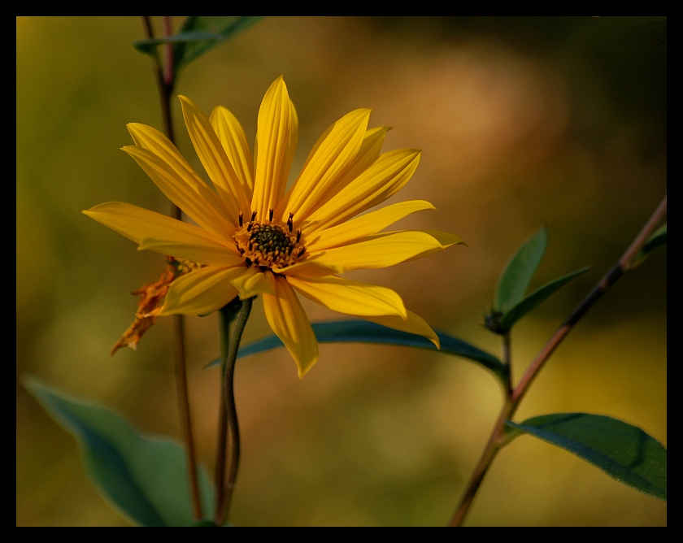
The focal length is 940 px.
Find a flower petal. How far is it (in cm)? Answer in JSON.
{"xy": [272, 148], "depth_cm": 18.3}
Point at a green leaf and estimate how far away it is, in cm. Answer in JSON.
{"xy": [380, 337], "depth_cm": 19.5}
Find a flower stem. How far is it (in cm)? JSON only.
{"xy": [179, 321], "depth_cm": 20.1}
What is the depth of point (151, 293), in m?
0.183
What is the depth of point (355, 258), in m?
0.170
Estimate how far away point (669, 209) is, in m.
0.187
